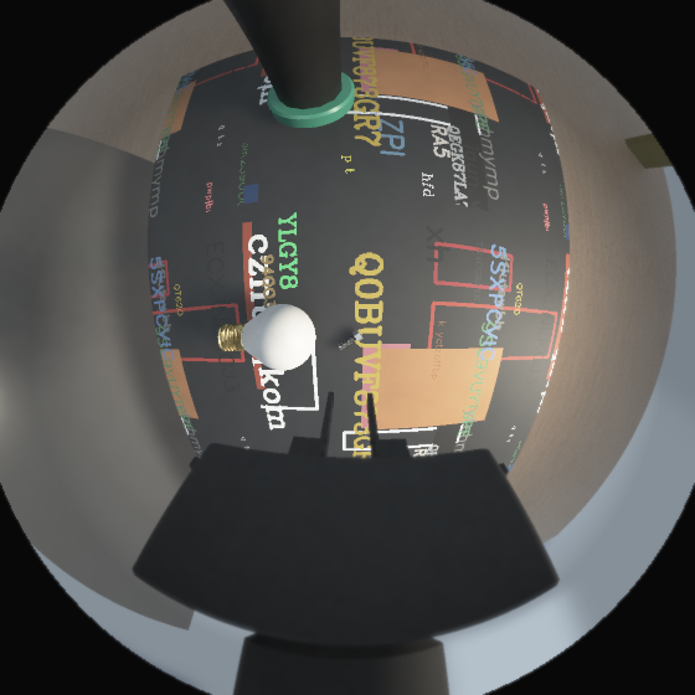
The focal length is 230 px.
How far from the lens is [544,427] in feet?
3.50

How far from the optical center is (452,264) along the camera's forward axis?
0.669 ft

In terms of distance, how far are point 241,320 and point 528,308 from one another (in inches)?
12.87

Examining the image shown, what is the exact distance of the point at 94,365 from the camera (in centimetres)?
26.4

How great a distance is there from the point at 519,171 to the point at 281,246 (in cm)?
28.9

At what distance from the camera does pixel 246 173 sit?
0.17m

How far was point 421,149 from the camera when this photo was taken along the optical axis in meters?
0.16

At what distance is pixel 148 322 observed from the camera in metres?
0.43

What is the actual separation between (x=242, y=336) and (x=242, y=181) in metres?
0.16

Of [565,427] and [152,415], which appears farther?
[565,427]

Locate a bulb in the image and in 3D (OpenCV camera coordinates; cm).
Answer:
(272, 336), at (-5.7, -0.8, 16.9)

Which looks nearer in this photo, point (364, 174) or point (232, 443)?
point (364, 174)

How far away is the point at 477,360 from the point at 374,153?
247 millimetres

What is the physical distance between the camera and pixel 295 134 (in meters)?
0.16

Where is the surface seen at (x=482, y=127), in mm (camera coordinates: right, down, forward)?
(155, -253, 146)

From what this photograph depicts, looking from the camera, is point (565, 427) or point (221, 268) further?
point (565, 427)

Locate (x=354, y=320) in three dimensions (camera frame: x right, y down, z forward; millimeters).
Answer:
(7, -26, 223)

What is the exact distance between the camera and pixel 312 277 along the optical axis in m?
0.21

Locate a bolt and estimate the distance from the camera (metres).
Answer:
(351,339), 0.222 metres
